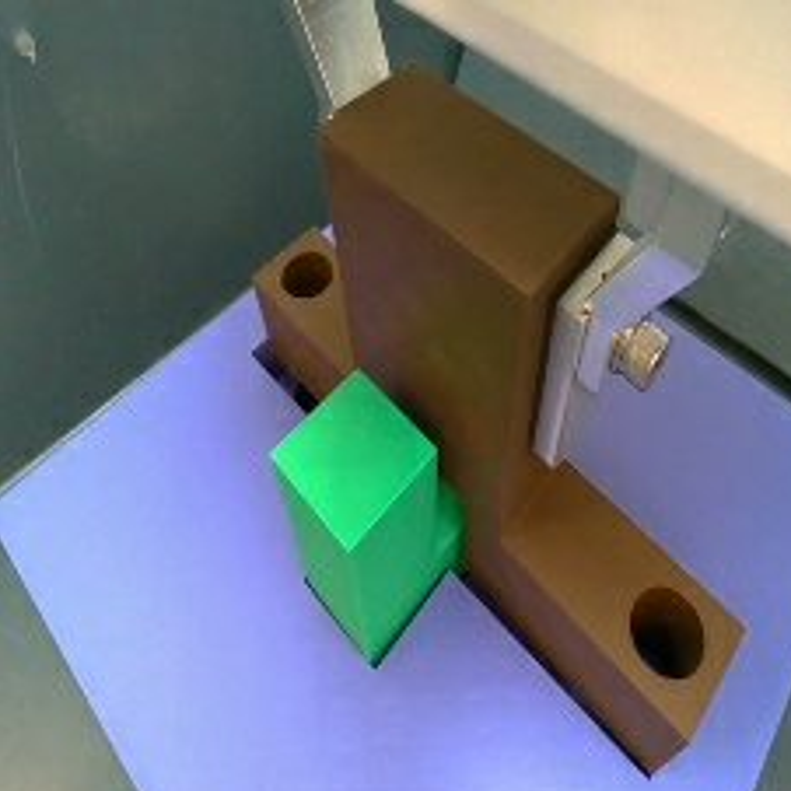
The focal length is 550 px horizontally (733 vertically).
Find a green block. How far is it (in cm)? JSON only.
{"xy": [362, 509], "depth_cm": 12.9}
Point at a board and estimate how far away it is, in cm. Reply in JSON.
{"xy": [208, 687], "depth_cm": 16.2}
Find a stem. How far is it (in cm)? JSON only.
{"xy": [453, 316], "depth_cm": 12.0}
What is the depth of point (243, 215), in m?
0.305
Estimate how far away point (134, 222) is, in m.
0.264
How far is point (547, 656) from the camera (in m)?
0.172
